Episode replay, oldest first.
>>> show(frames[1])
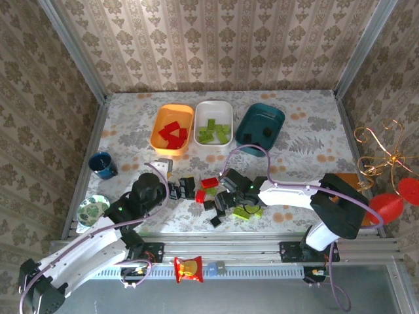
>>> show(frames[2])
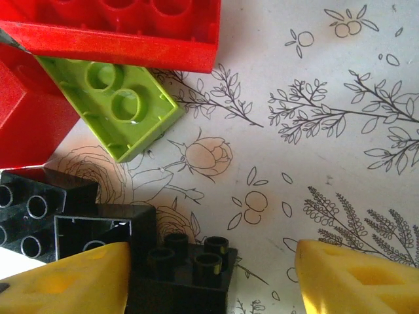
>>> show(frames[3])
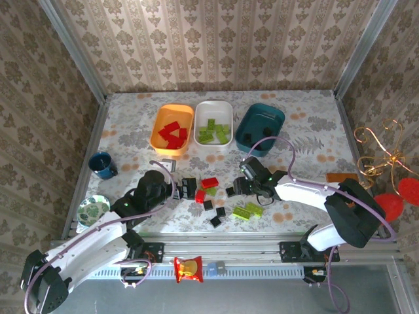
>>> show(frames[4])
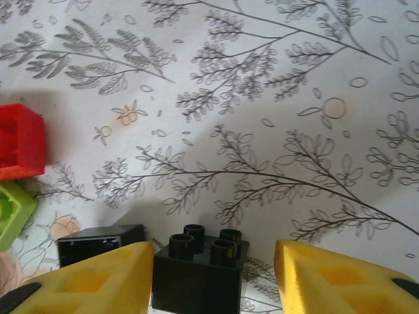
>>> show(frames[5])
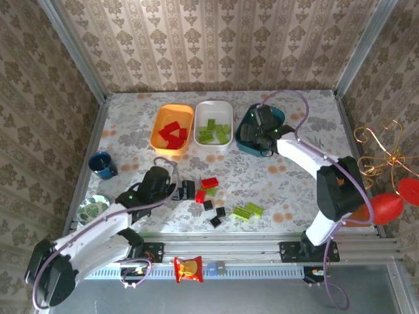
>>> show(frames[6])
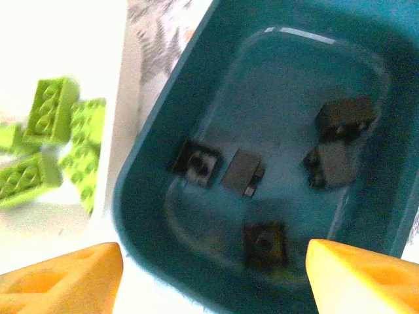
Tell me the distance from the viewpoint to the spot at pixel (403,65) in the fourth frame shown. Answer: That's 4.0 inches.
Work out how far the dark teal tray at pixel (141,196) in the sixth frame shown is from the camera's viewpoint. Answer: The dark teal tray at pixel (141,196) in the sixth frame shown sits about 7.2 inches away.
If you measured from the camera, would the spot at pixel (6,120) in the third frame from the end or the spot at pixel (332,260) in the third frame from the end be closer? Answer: The spot at pixel (332,260) in the third frame from the end, it seems.
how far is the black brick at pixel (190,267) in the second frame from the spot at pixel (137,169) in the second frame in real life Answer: The distance is about 1.8 inches.
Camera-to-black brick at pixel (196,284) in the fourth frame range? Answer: Depth: 3.3 inches.
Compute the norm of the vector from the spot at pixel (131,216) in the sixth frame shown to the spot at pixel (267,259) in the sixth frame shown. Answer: Around 3.9 inches, point to point.
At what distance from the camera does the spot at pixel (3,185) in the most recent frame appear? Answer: 9.0 inches.
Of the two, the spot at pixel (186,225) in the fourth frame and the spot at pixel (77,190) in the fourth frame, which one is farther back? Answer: The farther one is the spot at pixel (77,190) in the fourth frame.
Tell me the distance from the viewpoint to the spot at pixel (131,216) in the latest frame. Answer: Depth: 6.6 inches.
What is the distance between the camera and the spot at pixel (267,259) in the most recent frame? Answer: 7.1 inches, roughly.
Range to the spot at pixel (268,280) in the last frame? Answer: Close to 7.5 inches.
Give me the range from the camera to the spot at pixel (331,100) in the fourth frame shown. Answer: 4.2 inches, roughly.
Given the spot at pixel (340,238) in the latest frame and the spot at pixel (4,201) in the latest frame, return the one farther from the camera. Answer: The spot at pixel (4,201) in the latest frame, it's more distant.
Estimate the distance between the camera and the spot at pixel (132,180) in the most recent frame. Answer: It's 6.7 inches away.
